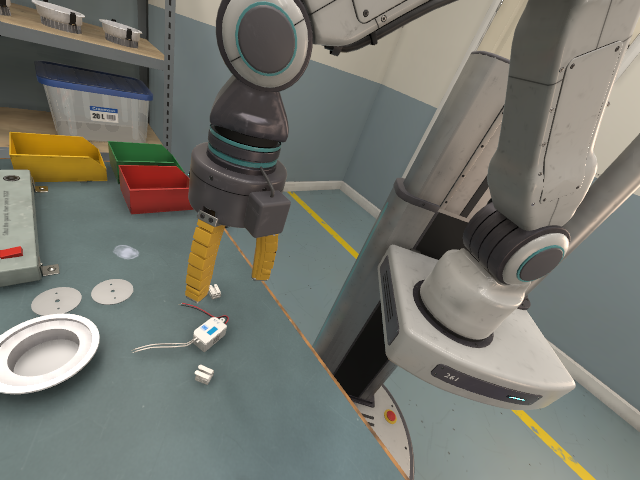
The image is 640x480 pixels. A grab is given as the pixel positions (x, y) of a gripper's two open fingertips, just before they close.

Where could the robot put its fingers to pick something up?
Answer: [[196, 388], [211, 364]]

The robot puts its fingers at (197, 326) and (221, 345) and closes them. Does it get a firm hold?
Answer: Yes

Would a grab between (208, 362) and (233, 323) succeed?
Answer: No

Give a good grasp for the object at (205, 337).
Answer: [[181, 349], [233, 326]]

